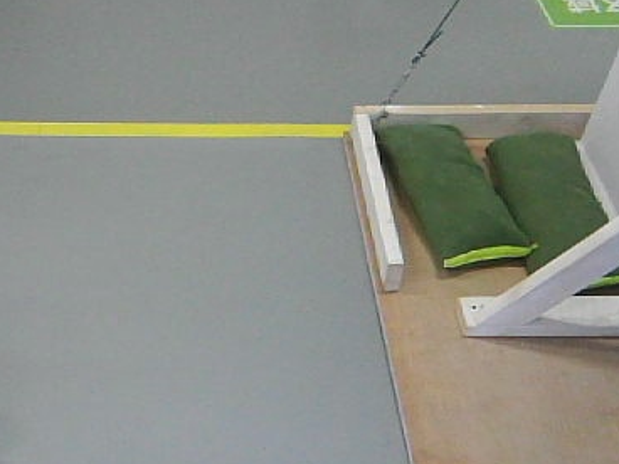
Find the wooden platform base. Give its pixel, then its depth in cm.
(552, 461), 146.9 cm
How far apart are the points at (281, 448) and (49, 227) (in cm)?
76.4
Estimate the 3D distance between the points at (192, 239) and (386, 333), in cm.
48.3
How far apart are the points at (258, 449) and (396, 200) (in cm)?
71.9
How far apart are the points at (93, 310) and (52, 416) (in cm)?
27.1
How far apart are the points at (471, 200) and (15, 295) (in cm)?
99.5
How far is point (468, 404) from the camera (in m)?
1.545
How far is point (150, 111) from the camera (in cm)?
216.7
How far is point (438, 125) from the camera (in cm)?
199.3
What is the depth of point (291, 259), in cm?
181.4
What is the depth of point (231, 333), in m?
1.681
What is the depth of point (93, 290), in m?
1.765
